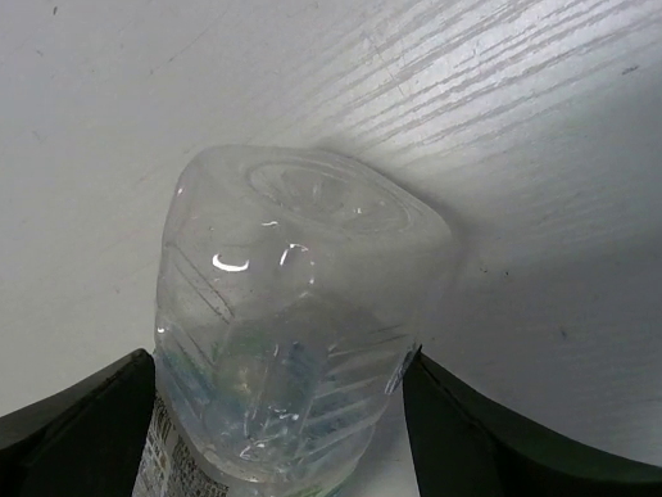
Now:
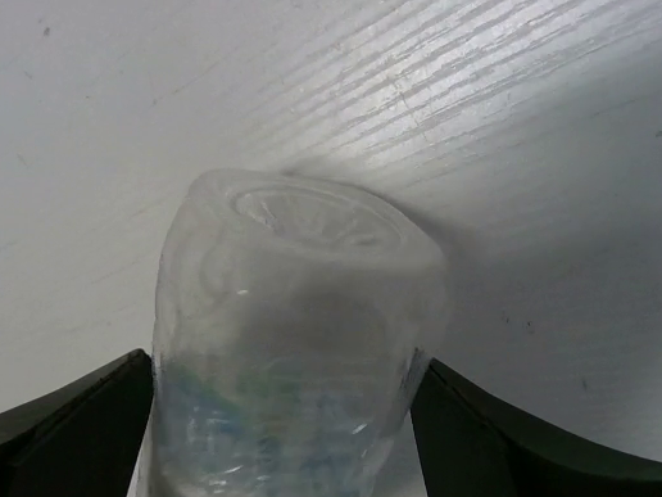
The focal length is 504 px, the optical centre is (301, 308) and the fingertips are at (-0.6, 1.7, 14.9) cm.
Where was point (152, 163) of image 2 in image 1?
[151, 133]
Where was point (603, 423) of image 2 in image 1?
[582, 374]
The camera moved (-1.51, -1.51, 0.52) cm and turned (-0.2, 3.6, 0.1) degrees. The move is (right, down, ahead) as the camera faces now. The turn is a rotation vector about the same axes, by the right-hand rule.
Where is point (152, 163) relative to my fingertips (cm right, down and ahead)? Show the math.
In image 1: (151, 133)
Lens distortion: small
With the camera's turn undone = (151, 133) rotated by (0.2, -3.6, -0.1) degrees = (115, 128)
Shift in x = 115 - 152 = -37 px
Pixels from centre = 115 - 301 = -186 px
Depth = (focal length * move right - pixels from centre * move ahead) / shift = (504 * (-1.51) - (-186) * 0.52) / (-37) = (-761.04 - (-96.72)) / (-37) = -664.32 / (-37) = 18.0 cm
Right of the camera = (x - centre x) * depth / focal length = (152 - 301) * 18.0 / 504 = -5.3 cm
Down from the camera = (y - centre y) * depth / focal length = (163 - 308) * 18.0 / 504 = -5.2 cm
Offset = (right, down, depth) - fingertips = (-5.3, -5.2, 18.0) - (-0.6, 1.7, 14.9) = (-4.7, -6.9, 3.1) cm
Between the fingers? no
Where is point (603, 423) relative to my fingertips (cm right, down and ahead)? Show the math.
In image 1: (582, 374)
Lens distortion: small
With the camera's turn undone = (582, 374) rotated by (0.2, -3.6, -0.1) degrees = (542, 370)
Shift in x = 542 - 603 = -61 px
Pixels from centre = 542 - 301 = 241 px
Depth = (focal length * move right - pixels from centre * move ahead) / shift = (504 * (-1.51) - 241 * 0.52) / (-61) = (-761.04 - 125.32) / (-61) = -886.36 / (-61) = 14.5 cm
Right of the camera = (x - centre x) * depth / focal length = (603 - 301) * 14.5 / 504 = 8.7 cm
Down from the camera = (y - centre y) * depth / focal length = (423 - 308) * 14.5 / 504 = 3.3 cm
Offset = (right, down, depth) - fingertips = (8.7, 3.3, 14.5) - (-0.6, 1.7, 14.9) = (9.3, 1.6, -0.4) cm
Between the fingers? no
